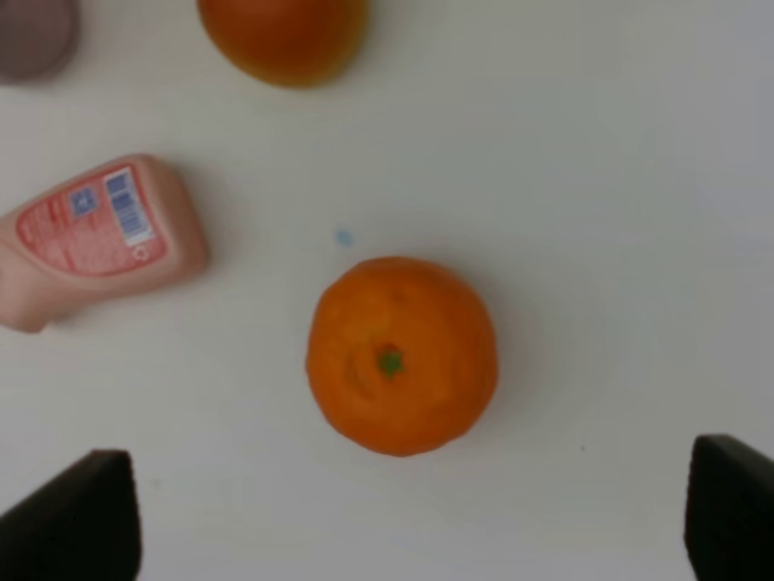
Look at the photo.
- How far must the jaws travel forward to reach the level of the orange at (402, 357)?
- 13.1 cm
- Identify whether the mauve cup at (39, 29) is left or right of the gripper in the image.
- left
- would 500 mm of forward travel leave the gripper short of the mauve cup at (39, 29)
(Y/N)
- N
